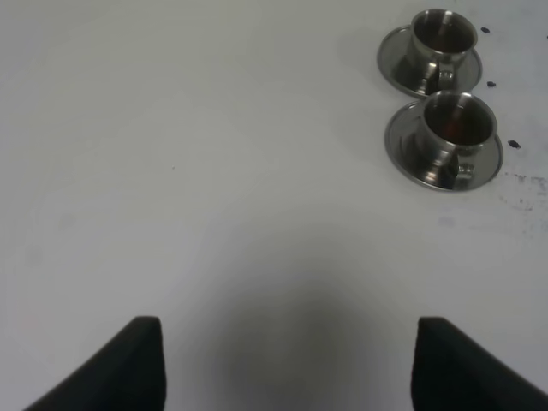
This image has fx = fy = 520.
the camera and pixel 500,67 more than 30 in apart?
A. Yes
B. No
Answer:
B
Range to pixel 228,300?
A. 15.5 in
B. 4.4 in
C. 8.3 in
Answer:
A
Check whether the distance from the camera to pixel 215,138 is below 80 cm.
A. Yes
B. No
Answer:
A
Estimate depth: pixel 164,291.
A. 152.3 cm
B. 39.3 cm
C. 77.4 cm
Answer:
B
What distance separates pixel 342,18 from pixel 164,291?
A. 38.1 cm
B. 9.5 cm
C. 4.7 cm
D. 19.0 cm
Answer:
A
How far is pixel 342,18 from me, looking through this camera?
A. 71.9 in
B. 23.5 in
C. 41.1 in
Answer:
B
